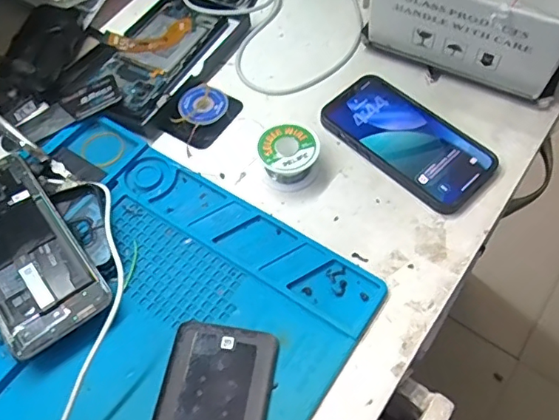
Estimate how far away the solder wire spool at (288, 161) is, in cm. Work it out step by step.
Edge pixels: (288, 123), (288, 191)
Physical span ~ 5.8 cm
Apparent span = 191 - 123 = 68 px
Focal length ~ 520 px
Depth = focal length * physical span / apparent span = 520 * 5.8 / 68 = 44.4 cm
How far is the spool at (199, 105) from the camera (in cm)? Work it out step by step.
Edge pixels: (177, 105), (228, 105)
Physical span ~ 4.8 cm
Apparent span = 228 - 177 = 51 px
Depth = focal length * physical span / apparent span = 520 * 4.8 / 51 = 48.9 cm
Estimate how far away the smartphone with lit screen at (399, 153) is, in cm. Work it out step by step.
Edge pixels: (341, 93), (476, 191)
Physical span ~ 14.7 cm
Apparent span = sqrt((476 - 341)**2 + (191 - 93)**2) = 167 px
Depth = focal length * physical span / apparent span = 520 * 14.7 / 167 = 45.8 cm
